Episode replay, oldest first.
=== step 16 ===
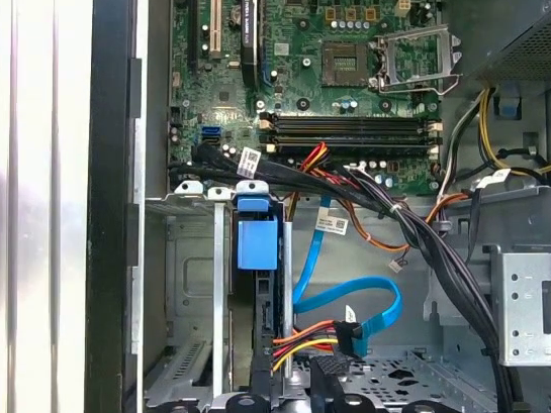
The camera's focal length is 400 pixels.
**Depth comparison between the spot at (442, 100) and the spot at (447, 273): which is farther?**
the spot at (442, 100)

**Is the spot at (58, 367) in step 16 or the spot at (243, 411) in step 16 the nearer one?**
the spot at (243, 411) in step 16

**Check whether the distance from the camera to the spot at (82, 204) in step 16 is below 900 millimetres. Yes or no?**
yes

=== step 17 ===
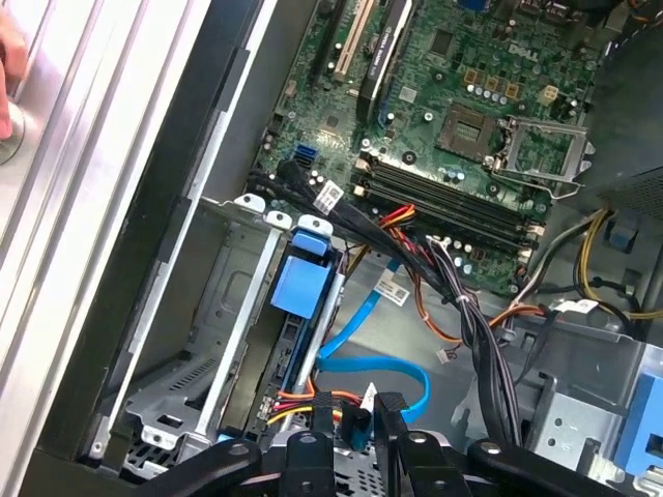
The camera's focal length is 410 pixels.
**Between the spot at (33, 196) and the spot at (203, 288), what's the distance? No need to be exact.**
~181 millimetres

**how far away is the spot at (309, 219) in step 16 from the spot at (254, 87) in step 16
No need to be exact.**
~128 millimetres

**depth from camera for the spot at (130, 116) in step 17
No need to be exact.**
~367 millimetres

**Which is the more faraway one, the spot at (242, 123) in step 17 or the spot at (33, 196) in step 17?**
the spot at (33, 196) in step 17

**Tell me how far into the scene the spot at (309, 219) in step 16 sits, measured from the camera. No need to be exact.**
~371 millimetres

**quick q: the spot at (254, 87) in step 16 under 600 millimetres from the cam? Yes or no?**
yes

